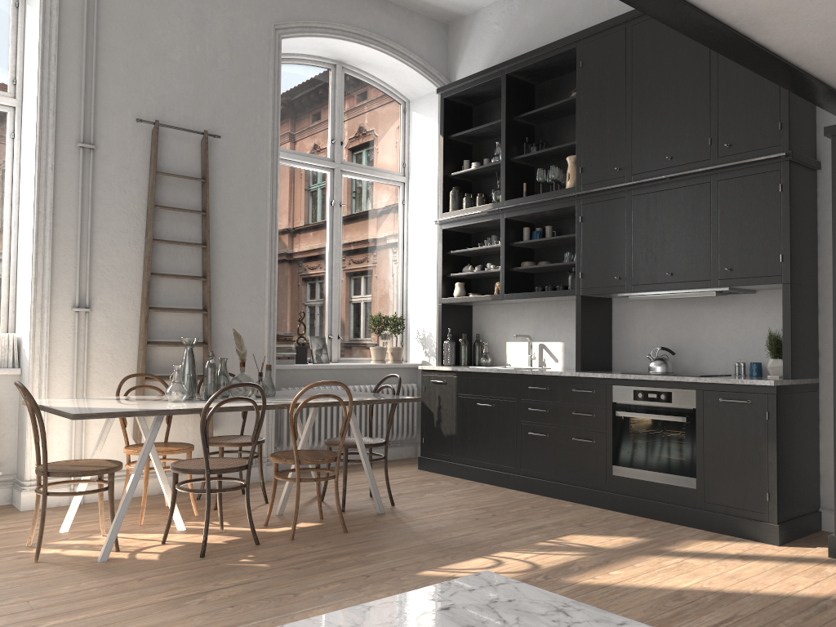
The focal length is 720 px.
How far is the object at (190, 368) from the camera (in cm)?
459.0
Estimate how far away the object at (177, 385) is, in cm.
429.4
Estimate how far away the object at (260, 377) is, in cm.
477.5
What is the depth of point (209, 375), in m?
4.522
